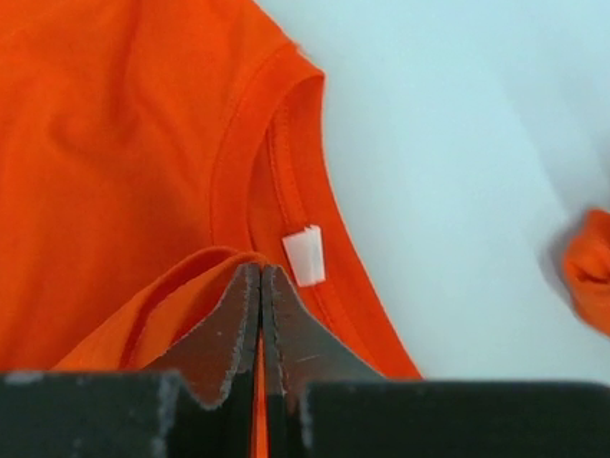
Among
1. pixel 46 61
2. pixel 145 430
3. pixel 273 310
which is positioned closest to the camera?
pixel 145 430

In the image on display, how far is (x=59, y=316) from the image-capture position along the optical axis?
27.9cm

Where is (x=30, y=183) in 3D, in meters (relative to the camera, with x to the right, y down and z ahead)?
(-0.141, -0.024, 0.279)

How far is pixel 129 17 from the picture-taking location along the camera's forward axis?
27.6cm

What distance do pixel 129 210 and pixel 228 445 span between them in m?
0.248

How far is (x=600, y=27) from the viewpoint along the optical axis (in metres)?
0.303

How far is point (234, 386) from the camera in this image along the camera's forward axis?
0.071 meters

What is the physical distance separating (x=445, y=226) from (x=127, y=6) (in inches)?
7.75

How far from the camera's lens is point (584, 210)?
0.298 meters

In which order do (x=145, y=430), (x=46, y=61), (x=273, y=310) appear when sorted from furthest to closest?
(x=46, y=61) > (x=273, y=310) > (x=145, y=430)

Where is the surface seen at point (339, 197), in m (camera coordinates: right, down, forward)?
(0.017, -0.016, 0.292)

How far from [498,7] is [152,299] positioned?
9.16 inches

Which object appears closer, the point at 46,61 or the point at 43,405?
the point at 43,405

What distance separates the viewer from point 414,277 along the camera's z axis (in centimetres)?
29.3

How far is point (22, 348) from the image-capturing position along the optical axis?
277mm

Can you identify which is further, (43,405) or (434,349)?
(434,349)

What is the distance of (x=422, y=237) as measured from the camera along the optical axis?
0.965ft

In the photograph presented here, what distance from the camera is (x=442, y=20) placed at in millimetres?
299

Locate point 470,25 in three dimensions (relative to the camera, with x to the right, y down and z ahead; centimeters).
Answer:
(8.7, -10.8, 29.9)

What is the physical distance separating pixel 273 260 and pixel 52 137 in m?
0.130

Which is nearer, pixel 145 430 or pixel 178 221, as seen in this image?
pixel 145 430

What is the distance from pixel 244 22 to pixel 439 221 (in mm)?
143

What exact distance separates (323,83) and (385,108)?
35 mm
